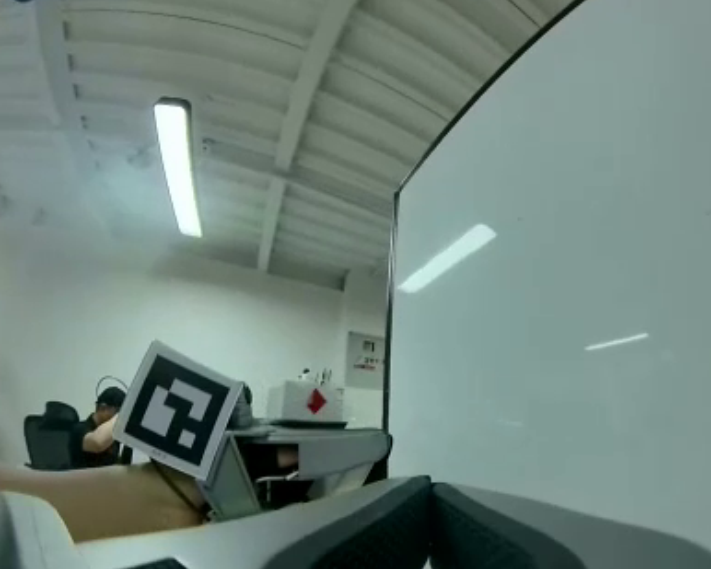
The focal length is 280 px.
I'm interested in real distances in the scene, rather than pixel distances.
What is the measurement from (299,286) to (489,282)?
2.682m

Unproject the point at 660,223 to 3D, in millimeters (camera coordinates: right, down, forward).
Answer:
(182, -52, 112)

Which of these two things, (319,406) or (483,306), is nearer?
(483,306)

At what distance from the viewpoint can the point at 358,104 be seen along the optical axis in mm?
1482

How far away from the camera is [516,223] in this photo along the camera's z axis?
23.9 centimetres

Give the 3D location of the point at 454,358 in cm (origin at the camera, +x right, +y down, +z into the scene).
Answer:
(10.3, 7.7, 27.4)

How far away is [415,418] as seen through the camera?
315 millimetres

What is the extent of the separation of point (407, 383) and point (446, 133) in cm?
41.5

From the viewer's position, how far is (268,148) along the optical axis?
1798 millimetres

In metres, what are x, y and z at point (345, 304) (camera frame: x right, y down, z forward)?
(-0.100, 0.192, 2.744)

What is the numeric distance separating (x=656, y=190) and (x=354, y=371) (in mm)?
2507

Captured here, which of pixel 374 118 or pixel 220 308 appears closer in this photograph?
pixel 374 118

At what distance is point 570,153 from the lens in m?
0.196

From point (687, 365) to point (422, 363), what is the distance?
27.9 cm

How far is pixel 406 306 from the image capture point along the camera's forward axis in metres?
0.418

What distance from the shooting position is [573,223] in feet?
0.581

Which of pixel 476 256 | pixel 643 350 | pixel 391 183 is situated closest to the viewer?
pixel 643 350

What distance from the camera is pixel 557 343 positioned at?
16.3 cm

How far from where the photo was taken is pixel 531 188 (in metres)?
0.232

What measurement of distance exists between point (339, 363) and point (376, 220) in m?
1.294

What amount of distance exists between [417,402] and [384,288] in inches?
103.10

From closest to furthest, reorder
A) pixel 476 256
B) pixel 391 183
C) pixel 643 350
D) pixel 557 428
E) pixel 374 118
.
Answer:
pixel 643 350 < pixel 557 428 < pixel 476 256 < pixel 374 118 < pixel 391 183

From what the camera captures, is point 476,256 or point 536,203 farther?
point 476,256
